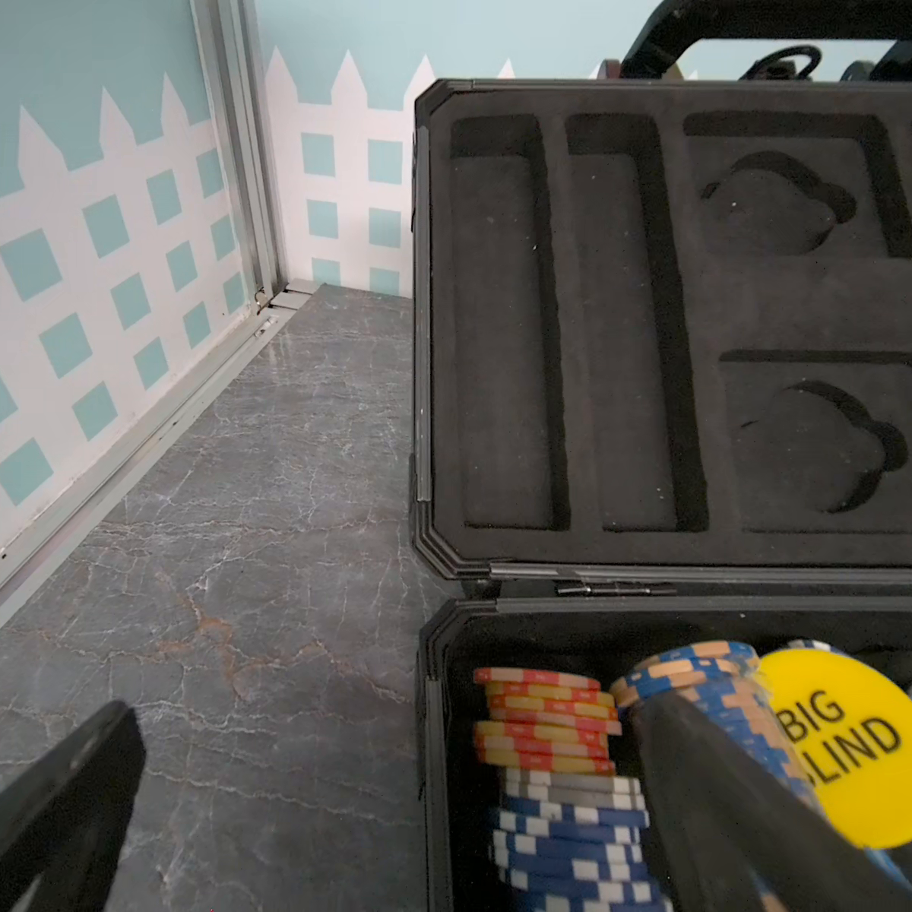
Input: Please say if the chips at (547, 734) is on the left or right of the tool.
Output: right
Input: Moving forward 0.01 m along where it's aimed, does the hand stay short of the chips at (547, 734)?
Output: Yes.
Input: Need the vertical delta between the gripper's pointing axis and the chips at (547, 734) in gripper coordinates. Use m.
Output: down 0.042
